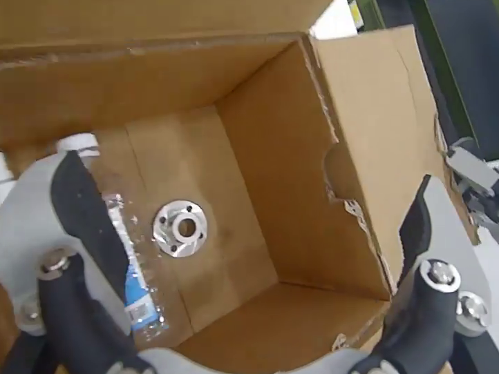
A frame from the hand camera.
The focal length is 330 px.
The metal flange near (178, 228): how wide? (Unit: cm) approx. 5.4 centimetres
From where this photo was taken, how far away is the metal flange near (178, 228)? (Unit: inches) approx. 12.9 inches
